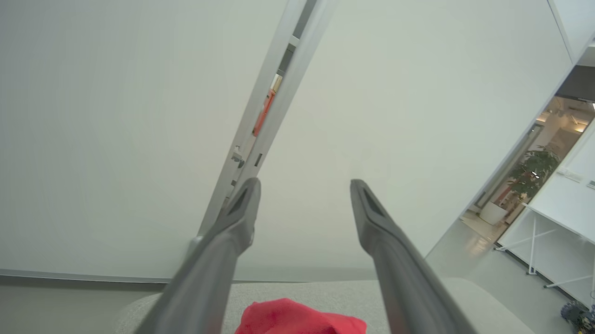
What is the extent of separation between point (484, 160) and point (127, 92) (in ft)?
3.85

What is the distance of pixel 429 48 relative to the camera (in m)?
0.57

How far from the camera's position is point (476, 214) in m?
3.98

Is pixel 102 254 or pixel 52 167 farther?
pixel 102 254

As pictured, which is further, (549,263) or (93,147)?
(549,263)

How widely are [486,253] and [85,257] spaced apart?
12.104ft

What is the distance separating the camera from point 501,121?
82.6cm

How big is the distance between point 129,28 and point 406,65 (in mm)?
579

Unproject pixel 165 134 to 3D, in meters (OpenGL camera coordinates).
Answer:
(-0.259, 0.063, -0.445)

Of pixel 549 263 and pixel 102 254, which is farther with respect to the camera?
pixel 549 263

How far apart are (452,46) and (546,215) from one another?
345.8 cm

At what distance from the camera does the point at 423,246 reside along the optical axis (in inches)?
41.26

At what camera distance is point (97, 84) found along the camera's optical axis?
0.37 metres

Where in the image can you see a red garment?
(297, 320)

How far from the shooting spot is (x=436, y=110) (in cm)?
67.8

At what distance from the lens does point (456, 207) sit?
3.268ft

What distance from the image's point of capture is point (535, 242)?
8.970ft

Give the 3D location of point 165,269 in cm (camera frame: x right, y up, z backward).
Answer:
(-35.0, -27.6, -59.9)
